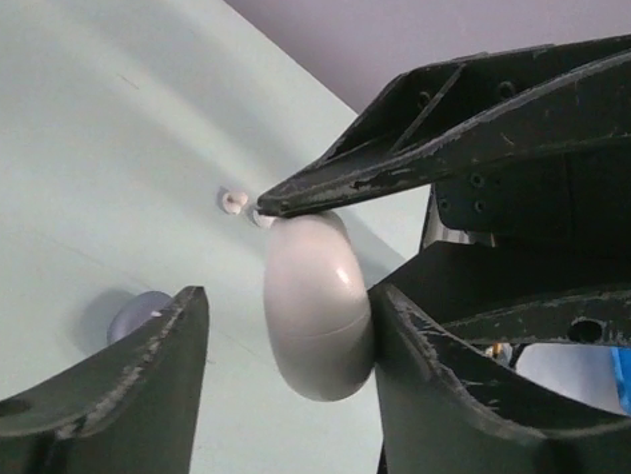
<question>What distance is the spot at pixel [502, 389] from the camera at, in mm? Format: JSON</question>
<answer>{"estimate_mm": 80}</answer>
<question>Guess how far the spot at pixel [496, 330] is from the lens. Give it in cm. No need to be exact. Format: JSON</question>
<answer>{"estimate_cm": 17}</answer>
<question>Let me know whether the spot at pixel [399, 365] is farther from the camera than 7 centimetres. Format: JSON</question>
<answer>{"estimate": true}</answer>
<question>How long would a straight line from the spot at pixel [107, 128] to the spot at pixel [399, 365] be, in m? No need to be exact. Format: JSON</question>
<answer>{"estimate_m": 0.48}</answer>
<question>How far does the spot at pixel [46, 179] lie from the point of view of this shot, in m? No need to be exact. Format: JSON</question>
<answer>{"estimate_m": 0.45}</answer>
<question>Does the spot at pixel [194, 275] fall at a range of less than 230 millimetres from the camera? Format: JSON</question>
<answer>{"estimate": false}</answer>
